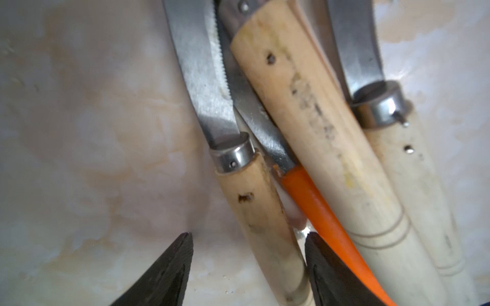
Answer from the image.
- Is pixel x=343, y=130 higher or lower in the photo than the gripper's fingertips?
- higher
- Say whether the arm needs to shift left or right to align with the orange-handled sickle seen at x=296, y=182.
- right
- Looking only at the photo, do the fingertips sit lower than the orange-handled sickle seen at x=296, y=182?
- yes
